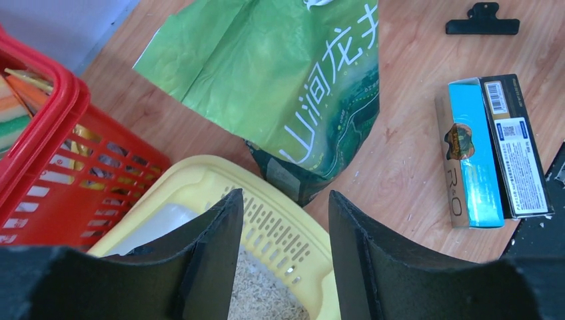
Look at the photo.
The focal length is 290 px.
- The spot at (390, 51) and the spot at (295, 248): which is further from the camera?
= spot at (390, 51)
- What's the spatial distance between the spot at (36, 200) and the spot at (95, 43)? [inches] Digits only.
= 15.9
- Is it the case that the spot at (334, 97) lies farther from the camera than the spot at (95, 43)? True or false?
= false
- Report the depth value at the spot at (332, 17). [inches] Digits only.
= 9.7
